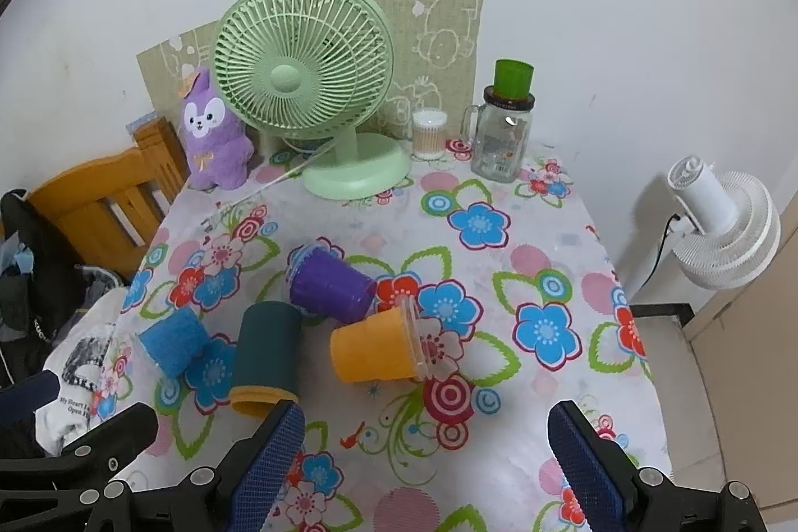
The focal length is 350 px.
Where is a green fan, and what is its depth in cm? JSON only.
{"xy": [302, 58], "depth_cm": 25.8}
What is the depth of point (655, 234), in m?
0.801
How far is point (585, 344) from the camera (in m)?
0.356
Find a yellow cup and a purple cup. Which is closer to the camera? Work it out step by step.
Yellow cup: pixel (373, 349), depth ≈ 29.1 cm
Purple cup: pixel (323, 283), depth ≈ 32.6 cm
Depths: 29.1 < 32.6
Closer: yellow cup
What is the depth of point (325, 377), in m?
0.334
